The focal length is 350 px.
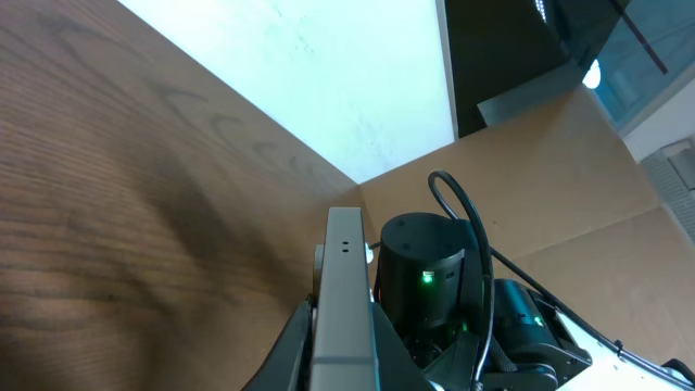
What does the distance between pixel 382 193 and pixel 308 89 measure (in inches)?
23.68

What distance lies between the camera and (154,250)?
0.309m

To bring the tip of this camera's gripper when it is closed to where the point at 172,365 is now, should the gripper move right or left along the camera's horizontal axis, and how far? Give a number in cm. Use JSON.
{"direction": "left", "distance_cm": 14.0}

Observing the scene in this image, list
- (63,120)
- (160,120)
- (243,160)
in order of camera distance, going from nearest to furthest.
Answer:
(63,120) < (160,120) < (243,160)

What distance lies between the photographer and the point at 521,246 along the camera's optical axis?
1.017 metres

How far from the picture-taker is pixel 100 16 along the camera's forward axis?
365mm

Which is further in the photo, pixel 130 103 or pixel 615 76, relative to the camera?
pixel 615 76

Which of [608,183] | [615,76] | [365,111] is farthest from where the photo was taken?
[615,76]

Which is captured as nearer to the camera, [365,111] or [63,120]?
[63,120]

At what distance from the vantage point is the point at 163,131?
386mm

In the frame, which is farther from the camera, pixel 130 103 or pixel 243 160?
pixel 243 160

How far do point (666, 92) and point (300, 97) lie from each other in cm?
182.2

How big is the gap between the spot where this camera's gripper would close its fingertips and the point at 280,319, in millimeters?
389

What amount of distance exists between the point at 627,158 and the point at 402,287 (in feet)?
3.458

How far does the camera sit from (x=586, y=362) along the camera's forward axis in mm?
251

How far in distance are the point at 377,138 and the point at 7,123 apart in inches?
31.98

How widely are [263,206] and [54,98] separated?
0.961 feet

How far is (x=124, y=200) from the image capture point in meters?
0.300

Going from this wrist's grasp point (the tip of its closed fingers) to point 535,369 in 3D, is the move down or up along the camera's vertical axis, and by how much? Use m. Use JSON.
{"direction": "down", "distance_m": 0.079}

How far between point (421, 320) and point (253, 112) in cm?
52.8

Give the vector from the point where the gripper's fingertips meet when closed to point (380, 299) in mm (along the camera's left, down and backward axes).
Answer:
(-22, 37, -146)

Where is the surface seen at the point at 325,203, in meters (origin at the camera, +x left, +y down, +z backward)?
(0.057, 0.017, -0.831)

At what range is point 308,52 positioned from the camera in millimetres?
588

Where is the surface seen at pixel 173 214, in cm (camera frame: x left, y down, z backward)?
(17.5, 1.8, -34.9)

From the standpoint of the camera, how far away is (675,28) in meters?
2.450

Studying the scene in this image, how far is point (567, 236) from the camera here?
98.1cm

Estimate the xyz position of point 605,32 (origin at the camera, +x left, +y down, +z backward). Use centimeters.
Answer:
(-66.6, -42.8, -90.9)
